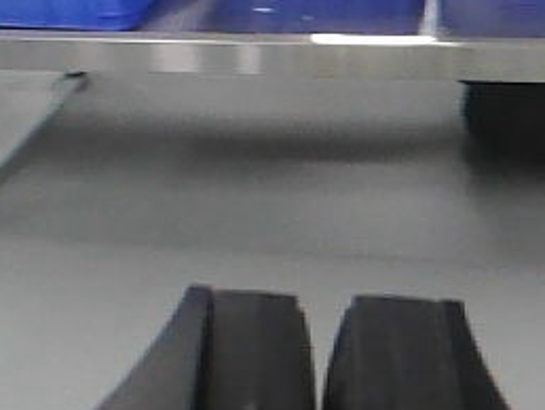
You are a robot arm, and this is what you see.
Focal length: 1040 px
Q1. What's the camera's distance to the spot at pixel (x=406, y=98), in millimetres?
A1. The depth is 2333 millimetres.

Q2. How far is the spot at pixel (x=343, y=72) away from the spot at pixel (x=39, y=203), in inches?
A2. 27.7 inches or so.

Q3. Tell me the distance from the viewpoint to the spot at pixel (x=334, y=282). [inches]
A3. Its depth is about 68.5 inches.

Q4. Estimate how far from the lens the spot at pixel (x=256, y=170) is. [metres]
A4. It's roughly 2.091 metres from the lens.

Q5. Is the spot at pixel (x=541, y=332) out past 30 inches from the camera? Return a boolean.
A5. True

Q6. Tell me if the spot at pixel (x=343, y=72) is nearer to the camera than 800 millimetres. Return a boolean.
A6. False

